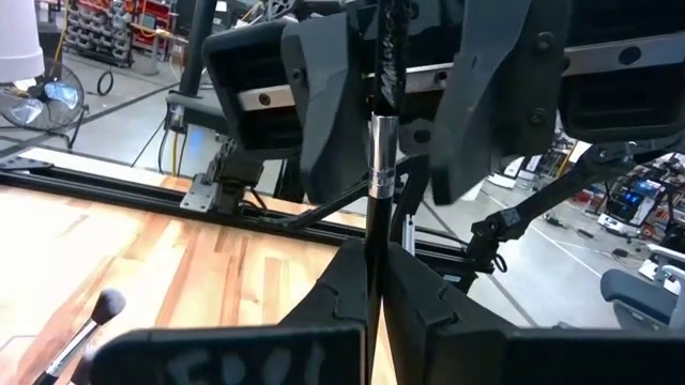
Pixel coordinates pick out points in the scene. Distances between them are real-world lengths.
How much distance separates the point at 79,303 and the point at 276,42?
44.2 cm

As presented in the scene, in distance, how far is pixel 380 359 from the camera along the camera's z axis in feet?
1.60

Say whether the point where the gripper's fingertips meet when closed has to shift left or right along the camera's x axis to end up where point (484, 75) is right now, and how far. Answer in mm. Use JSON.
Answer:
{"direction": "right", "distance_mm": 29}

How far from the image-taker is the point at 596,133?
0.13 meters

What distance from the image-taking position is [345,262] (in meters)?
0.09

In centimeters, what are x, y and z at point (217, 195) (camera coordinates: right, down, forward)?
(-25.9, -0.2, 70.2)

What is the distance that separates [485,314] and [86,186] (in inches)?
30.23

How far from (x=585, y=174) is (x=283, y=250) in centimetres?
60.7

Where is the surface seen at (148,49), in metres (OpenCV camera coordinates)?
(-3.015, -2.244, 5.247)

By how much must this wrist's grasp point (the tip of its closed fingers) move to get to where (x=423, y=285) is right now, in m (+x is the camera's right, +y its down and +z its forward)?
(0.007, 0.000, -0.034)

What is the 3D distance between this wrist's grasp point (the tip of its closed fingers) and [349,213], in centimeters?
79.7

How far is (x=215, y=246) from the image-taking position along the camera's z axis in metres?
0.62

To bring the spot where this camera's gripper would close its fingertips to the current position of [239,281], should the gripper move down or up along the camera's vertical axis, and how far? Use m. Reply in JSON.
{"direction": "down", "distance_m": 0.117}

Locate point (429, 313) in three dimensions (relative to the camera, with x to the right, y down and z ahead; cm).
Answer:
(1.6, 2.2, 6.4)

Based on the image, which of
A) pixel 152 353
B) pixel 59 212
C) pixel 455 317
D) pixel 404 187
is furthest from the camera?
pixel 404 187

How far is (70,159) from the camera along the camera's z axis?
72.3 centimetres

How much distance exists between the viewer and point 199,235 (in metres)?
0.63

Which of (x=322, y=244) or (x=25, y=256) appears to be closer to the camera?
(x=25, y=256)

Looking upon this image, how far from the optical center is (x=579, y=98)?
133 mm

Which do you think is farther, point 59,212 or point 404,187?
point 404,187

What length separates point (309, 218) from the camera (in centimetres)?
74.0

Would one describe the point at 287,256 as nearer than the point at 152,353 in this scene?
No

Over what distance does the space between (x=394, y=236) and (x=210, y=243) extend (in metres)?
0.39

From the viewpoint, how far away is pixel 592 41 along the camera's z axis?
12.3cm

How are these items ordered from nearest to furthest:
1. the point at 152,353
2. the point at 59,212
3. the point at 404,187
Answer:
the point at 152,353 → the point at 59,212 → the point at 404,187

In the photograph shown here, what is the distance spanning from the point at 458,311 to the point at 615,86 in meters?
0.12

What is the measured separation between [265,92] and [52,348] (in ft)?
1.27
